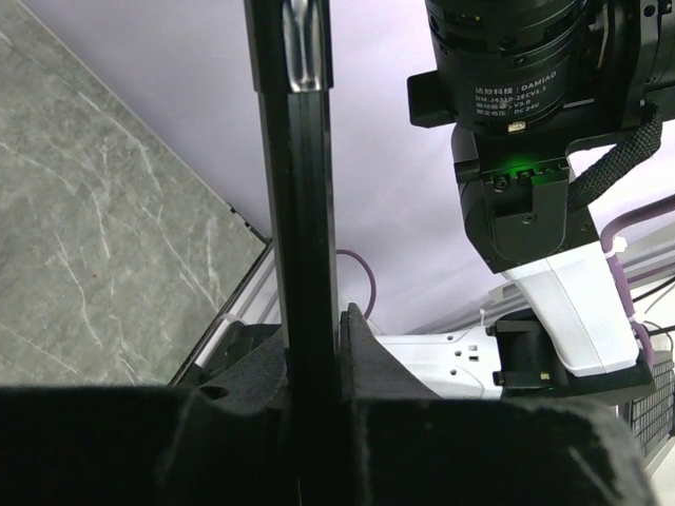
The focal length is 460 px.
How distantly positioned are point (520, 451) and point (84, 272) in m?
0.54

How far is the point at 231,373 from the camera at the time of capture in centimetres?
8.6

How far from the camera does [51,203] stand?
1.629ft

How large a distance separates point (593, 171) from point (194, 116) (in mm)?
557

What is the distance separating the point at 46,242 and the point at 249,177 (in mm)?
284

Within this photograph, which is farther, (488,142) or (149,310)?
(149,310)

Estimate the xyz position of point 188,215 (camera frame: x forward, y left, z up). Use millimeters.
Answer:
(619, 200, 50)

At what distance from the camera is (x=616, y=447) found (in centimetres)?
3.3

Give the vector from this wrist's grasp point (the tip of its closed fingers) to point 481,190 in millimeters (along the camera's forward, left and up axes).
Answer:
(60, -68, 47)

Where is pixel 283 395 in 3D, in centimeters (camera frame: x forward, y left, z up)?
(7.5, 0.9, -2.4)

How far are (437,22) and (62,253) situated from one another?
0.46 m

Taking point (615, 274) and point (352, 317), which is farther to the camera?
point (615, 274)

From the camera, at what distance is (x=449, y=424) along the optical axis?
33 millimetres

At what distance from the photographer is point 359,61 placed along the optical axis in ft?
1.76

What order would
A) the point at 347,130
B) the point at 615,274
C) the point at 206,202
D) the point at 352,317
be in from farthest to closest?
the point at 206,202
the point at 347,130
the point at 615,274
the point at 352,317

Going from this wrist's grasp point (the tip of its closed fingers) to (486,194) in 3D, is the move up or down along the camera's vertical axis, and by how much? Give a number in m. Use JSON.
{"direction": "up", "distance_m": 0.045}

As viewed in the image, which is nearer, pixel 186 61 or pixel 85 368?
pixel 85 368

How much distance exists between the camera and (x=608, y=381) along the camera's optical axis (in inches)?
13.40

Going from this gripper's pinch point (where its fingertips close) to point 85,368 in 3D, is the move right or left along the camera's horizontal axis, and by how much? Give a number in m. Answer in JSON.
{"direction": "left", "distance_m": 0.245}

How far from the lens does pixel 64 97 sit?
22.18 inches

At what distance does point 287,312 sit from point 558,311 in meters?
0.27

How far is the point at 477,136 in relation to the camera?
0.674 ft

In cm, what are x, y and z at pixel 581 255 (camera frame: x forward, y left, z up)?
(25.3, -13.9, -0.2)

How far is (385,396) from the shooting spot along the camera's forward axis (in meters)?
0.07

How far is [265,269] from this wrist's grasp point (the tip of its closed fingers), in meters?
0.54

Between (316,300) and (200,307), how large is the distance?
525mm

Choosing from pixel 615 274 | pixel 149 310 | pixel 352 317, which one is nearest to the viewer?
pixel 352 317
